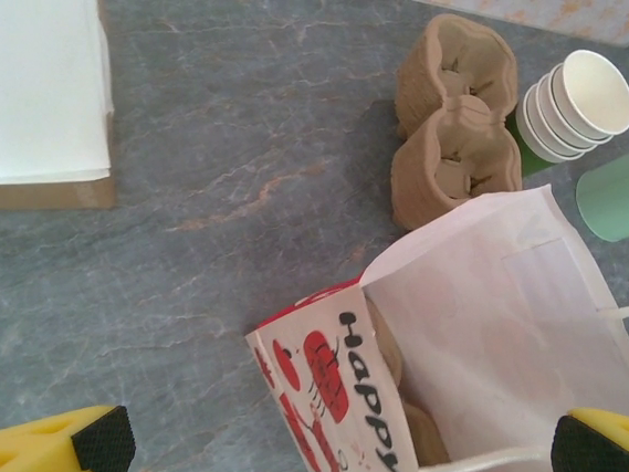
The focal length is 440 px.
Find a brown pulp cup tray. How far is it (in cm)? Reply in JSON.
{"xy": [459, 58], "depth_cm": 45.6}
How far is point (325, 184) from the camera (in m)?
0.457
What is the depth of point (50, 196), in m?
0.332
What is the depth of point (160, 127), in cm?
40.7
